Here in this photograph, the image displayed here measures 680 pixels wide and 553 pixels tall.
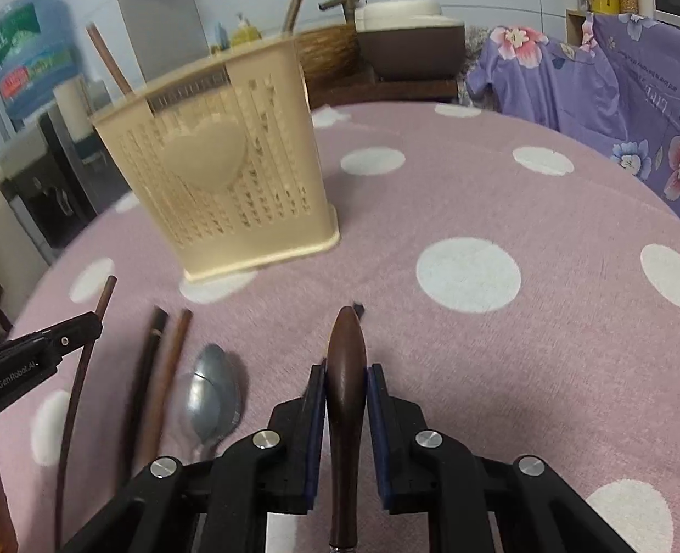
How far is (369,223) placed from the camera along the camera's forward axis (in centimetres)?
26.8

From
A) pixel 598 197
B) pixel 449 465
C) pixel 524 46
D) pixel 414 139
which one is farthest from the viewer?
pixel 524 46

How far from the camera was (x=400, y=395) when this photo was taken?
0.16 meters

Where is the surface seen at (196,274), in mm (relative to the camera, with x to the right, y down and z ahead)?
(-118, -3, 260)

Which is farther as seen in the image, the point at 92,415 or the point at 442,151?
the point at 442,151

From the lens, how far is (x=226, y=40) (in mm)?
938

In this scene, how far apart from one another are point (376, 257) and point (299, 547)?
0.612 feet

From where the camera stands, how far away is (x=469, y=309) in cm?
18.9

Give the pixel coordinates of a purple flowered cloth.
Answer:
[675,116]

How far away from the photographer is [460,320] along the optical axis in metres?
0.18

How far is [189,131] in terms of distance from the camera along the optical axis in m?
0.18

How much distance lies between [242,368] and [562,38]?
1.34m

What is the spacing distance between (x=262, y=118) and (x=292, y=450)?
0.572 ft

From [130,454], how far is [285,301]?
14.5 cm

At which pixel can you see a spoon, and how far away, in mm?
[345,357], 119 mm

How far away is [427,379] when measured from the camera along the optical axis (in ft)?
0.53

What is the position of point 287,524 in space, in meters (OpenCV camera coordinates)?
(-0.024, 0.111, 0.121)

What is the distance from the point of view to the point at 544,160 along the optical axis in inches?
11.78

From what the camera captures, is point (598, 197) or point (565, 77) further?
point (565, 77)
